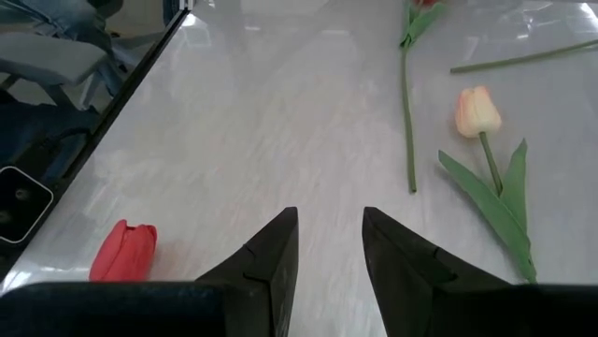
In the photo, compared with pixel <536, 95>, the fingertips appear lower.
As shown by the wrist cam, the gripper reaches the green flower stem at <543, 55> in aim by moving up.
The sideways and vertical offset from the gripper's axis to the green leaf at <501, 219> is 0.131 m right and 0.054 m down.
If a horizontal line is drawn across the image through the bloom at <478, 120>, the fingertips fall below it.
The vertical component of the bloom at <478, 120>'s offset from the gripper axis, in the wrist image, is 0.006 m up.
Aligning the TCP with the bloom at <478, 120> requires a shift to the right.
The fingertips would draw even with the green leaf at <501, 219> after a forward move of 0.093 m.
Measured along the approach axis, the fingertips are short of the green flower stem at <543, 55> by 0.256 m.
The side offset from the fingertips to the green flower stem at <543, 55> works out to 0.252 m right.
